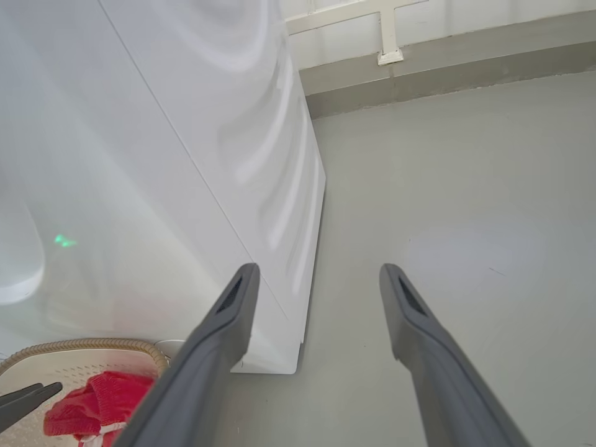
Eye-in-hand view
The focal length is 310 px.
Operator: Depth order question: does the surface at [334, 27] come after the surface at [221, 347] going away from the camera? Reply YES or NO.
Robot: YES
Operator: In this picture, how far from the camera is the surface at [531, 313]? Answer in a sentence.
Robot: In camera coordinates, the surface at [531, 313] has a depth of 38 cm.
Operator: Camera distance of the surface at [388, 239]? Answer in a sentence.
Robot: The camera is separated from the surface at [388, 239] by 55 cm.
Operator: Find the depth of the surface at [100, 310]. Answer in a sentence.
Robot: The image puts the surface at [100, 310] at a depth of 31 cm.
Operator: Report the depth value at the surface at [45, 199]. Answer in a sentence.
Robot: The surface at [45, 199] has a depth from the camera of 20 cm.
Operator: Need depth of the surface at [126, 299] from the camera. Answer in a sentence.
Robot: The distance from the camera to the surface at [126, 299] comes out to 29 cm.
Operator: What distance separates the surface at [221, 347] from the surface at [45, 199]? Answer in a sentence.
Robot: Measured in 3D, the distance from the surface at [221, 347] to the surface at [45, 199] is 20 cm.
